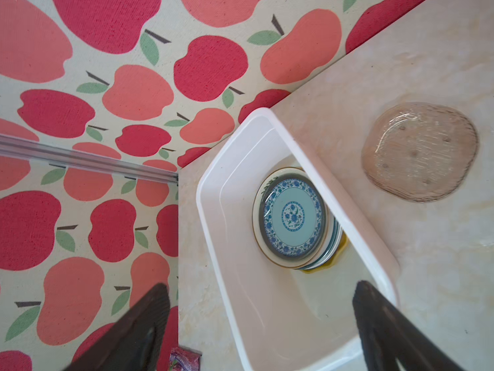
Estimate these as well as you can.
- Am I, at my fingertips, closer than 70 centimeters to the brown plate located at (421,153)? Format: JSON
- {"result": true}
